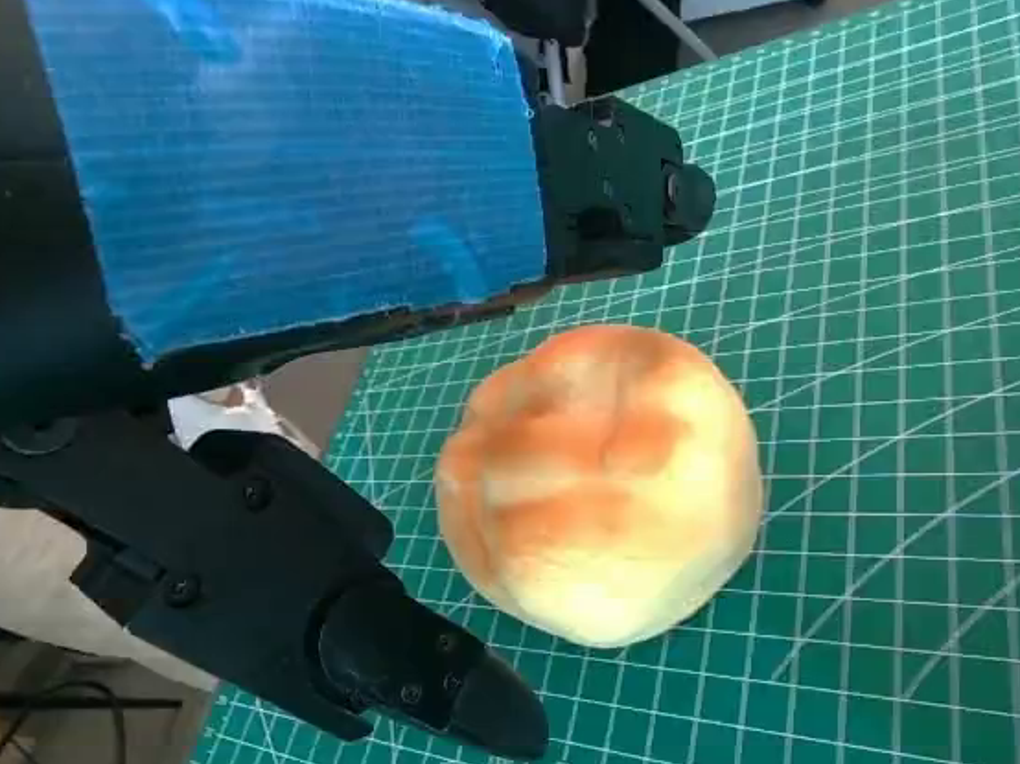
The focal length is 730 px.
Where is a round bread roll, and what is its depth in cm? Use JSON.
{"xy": [599, 472], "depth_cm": 14.5}
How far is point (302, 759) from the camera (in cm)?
19.8
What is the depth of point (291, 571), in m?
0.086
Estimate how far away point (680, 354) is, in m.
0.159
